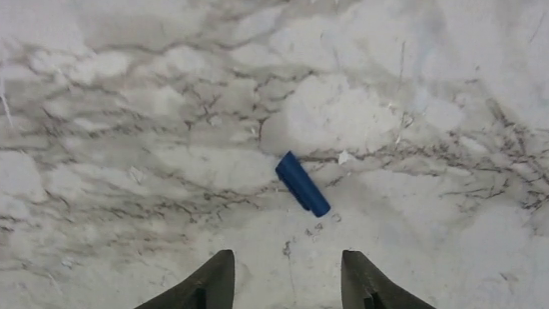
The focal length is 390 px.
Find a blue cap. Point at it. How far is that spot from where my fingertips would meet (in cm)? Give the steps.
Where the fingertips would meet: pixel (288, 257), depth: about 14.9 cm
Blue cap: pixel (302, 183), depth: about 22.7 cm
Forward = object depth - fingertip depth = 22.7 - 14.9 = 7.8 cm
Right of the fingertips: about 0.5 cm
Down from the fingertips: about -3.3 cm
Straight-line distance = sqrt(forward^2 + right^2 + down^2) = sqrt(7.8^2 + 0.5^2 + (-3.3)^2) = 8.5 cm
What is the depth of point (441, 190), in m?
0.244
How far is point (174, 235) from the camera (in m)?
0.237
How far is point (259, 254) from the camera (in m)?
0.243
